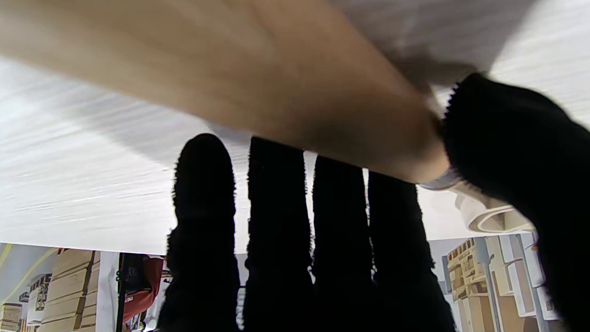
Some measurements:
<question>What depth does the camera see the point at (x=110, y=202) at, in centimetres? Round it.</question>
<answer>about 19 centimetres</answer>
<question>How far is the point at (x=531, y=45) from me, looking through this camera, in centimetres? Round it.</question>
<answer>about 8 centimetres</answer>
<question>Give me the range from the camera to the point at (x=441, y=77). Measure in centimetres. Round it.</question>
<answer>about 9 centimetres</answer>
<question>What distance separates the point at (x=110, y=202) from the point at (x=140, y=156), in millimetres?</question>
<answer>about 89 millimetres</answer>
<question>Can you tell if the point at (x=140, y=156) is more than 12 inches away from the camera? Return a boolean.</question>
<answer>false</answer>
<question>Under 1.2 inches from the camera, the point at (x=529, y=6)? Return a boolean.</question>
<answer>false</answer>
